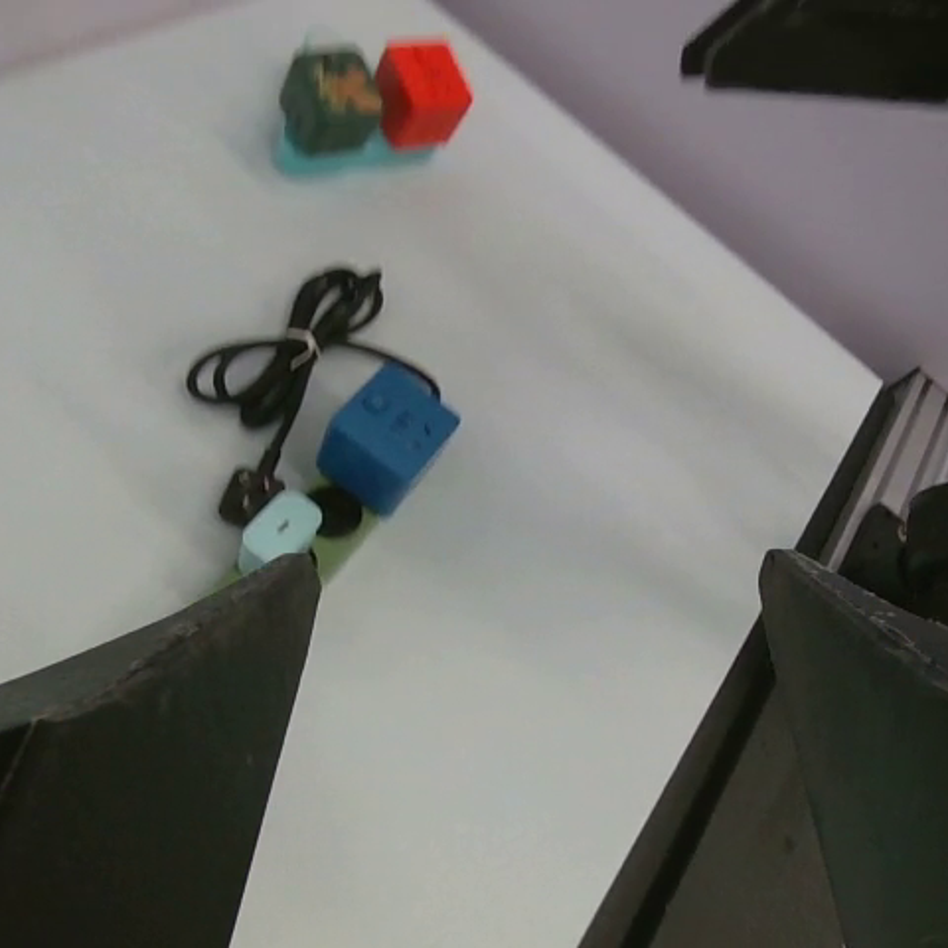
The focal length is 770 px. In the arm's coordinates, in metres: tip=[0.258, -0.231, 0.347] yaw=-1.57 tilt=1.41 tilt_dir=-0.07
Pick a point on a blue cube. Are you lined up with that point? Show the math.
Blue cube: pixel (390, 429)
Spot straight below the gripper: (318, 796)
Error right in the picture ≈ 0.006 m
Error up in the picture ≈ 0.191 m
Picture right, in the arm's axes = (cos(yaw), sin(yaw)) = (cos(-1.57), sin(-1.57)) = (0.001, -1.000)
Picture up, in the arm's axes = (-sin(yaw), cos(yaw)) = (1.000, 0.001)
Move = error right × picture right + error up × picture up = 0.006 × (0.001, -1.000) + 0.191 × (1.000, 0.001) = (0.191, -0.006) m
Target = tip + move = (0.258, -0.231) + (0.191, -0.006) = (0.449, -0.237) m
Distance to move = √(0.191² + (-0.006)²) = 0.191 m
Lined up (within 0.02 m)? 0.191 ≥ 0.02, so no
